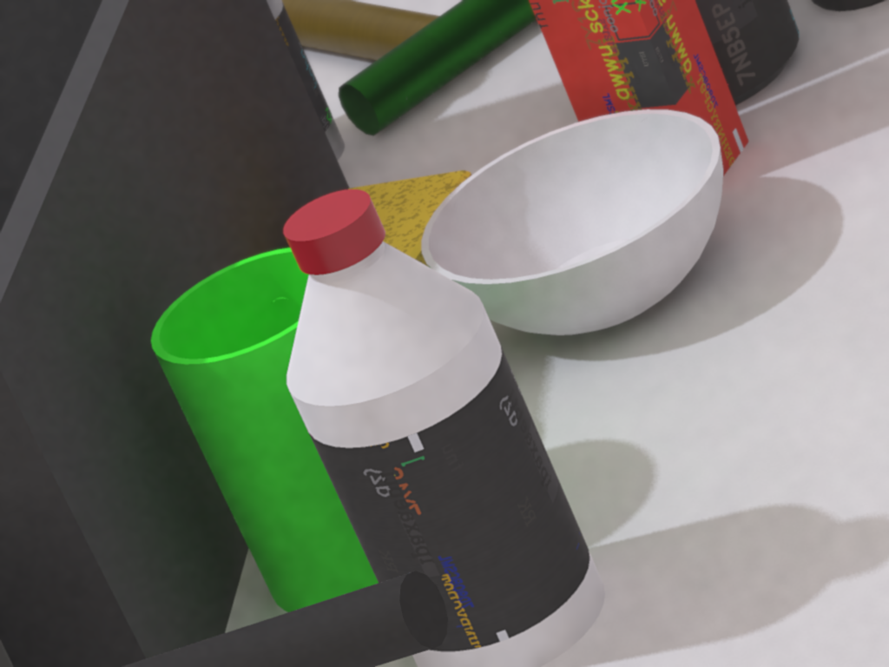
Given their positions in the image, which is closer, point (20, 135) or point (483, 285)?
point (483, 285)

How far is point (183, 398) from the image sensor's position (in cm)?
128.0

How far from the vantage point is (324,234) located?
3.854ft

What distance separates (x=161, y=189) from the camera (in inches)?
54.42

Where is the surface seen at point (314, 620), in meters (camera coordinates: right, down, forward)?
(-0.036, 0.079, 1.027)

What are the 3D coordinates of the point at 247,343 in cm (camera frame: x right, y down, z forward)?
(-7.0, 0.4, 132.8)

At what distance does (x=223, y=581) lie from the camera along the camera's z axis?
133.7 cm

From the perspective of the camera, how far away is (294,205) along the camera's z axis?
152.8cm

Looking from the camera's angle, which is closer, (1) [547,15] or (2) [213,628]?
(2) [213,628]

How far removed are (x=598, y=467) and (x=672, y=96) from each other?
0.632 feet

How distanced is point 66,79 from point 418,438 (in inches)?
17.57

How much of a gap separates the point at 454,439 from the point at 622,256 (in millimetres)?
194

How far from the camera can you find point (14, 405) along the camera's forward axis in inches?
47.33

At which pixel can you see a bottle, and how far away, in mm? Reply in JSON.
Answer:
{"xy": [433, 443], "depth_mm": 1188}

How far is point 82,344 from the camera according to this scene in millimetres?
1269

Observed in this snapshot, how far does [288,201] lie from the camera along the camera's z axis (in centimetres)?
152.2

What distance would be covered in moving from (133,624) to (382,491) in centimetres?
10.7

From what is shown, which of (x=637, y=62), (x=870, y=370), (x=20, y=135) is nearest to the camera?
(x=870, y=370)
